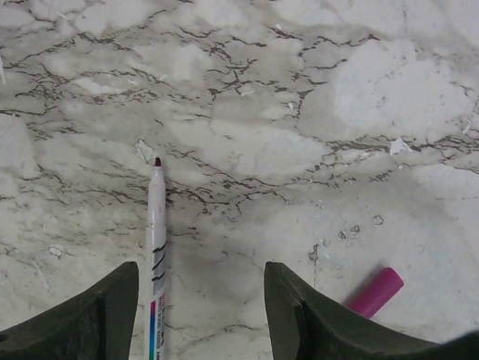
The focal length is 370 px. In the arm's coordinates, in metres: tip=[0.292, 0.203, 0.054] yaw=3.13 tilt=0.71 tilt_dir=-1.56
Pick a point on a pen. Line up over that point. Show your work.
Pen: pixel (155, 217)
Spot straight below the gripper: (204, 246)
Offset right in the picture ≈ -0.023 m
Offset up in the picture ≈ 0.017 m
Picture right, in the arm's axes = (cos(yaw), sin(yaw)) = (cos(3.13), sin(3.13)) = (-1.000, 0.012)
Picture up, in the arm's axes = (-sin(yaw), cos(yaw)) = (-0.012, -1.000)
Move = offset right * picture right + offset up * picture up = -0.023 * (-1.000, 0.012) + 0.017 * (-0.012, -1.000) = (0.023, -0.017) m
Goal = tip + move = (0.292, 0.203) + (0.023, -0.017) = (0.315, 0.186) m
Length of the move = sqrt(0.023^2 + (-0.017)^2) = 0.029 m
Lined up before moving (within 0.02 m)? 0.029 >= 0.02, so no
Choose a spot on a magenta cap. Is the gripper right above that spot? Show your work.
Magenta cap: pixel (386, 284)
Spot straight below the gripper: (204, 246)
Offset right in the picture ≈ 0.091 m
Offset up in the picture ≈ -0.018 m
Picture right, in the arm's axes = (cos(yaw), sin(yaw)) = (cos(3.13), sin(3.13)) = (-1.000, 0.012)
Picture up, in the arm's axes = (-sin(yaw), cos(yaw)) = (-0.012, -1.000)
Move = offset right * picture right + offset up * picture up = 0.091 * (-1.000, 0.012) + (-0.018) * (-0.012, -1.000) = (-0.091, 0.019) m
Goal = tip + move = (0.292, 0.203) + (-0.091, 0.019) = (0.201, 0.222) m
Length of the move = sqrt((-0.091)^2 + 0.019^2) = 0.093 m
Lined up (within 0.02 m)? 0.093 >= 0.02, so no
